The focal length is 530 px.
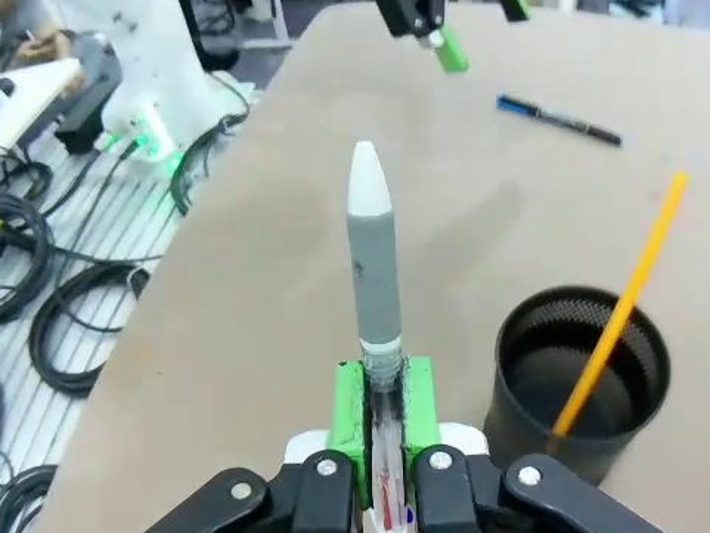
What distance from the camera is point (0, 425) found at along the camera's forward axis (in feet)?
1.638

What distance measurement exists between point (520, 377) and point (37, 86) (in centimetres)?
103.4

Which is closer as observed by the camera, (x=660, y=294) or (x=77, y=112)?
(x=660, y=294)

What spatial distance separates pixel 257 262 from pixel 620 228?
28.9 cm

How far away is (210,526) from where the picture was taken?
0.082 m

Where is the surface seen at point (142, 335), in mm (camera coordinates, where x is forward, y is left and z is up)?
(384, 162, -52)

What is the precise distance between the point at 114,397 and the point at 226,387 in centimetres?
8.9

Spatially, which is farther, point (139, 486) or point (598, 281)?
point (598, 281)

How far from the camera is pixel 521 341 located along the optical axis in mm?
265

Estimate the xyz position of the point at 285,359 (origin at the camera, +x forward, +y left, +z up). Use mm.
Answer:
(355, 47, -62)

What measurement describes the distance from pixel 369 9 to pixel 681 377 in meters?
0.623

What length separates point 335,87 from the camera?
56.8cm

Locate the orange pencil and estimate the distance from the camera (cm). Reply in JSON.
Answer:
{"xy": [620, 307], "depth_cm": 22.3}

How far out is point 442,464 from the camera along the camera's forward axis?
0.322 feet

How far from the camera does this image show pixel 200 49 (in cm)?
245.1

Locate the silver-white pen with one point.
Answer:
[371, 259]

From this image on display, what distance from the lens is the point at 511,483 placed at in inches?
3.47

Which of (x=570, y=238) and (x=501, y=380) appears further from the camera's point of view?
(x=570, y=238)

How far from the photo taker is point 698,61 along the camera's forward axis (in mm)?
539
